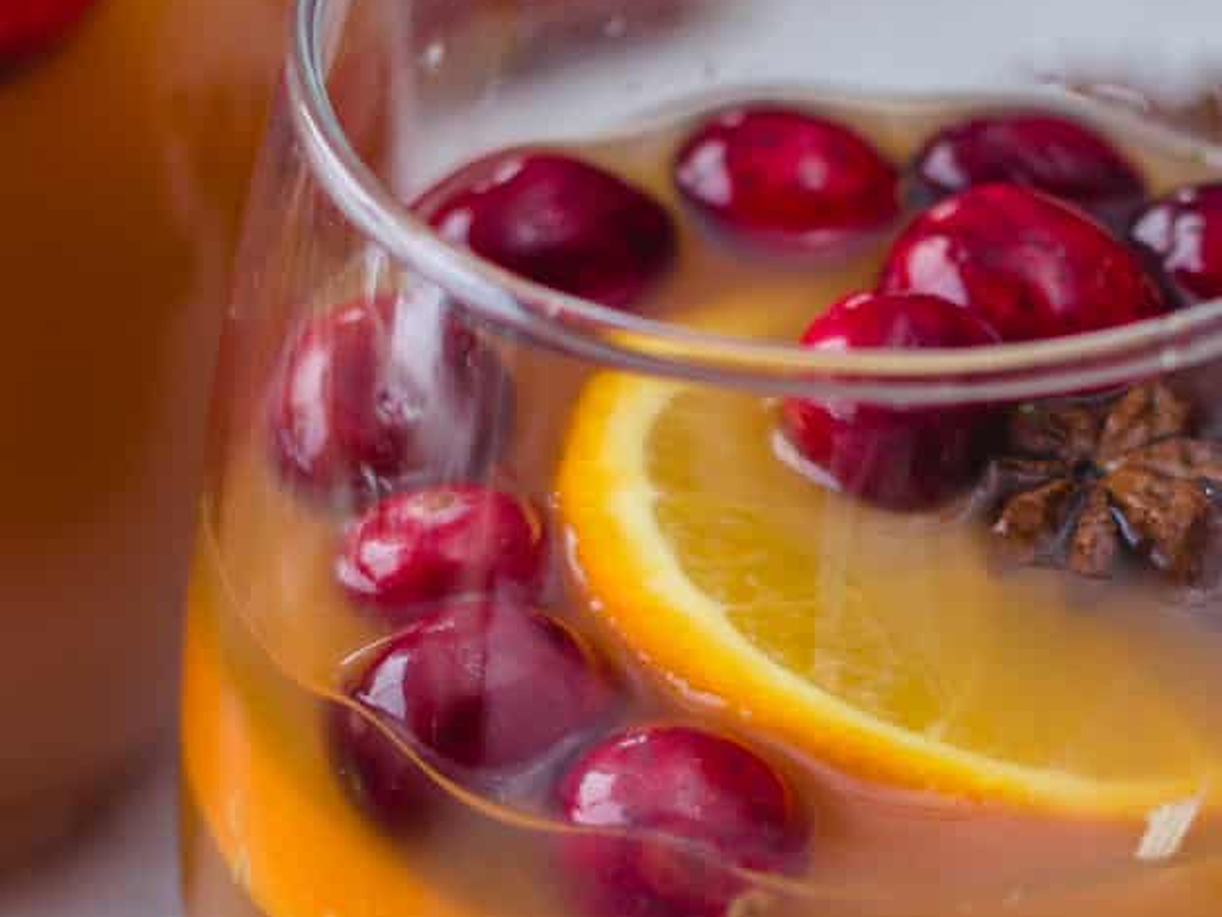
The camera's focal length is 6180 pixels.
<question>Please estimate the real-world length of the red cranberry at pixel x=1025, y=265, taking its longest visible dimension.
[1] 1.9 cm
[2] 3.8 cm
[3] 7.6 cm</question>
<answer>1</answer>
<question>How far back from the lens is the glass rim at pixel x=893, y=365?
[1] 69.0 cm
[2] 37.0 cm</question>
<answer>2</answer>
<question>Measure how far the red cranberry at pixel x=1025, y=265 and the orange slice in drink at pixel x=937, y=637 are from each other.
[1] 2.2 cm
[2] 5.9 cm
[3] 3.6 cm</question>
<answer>3</answer>
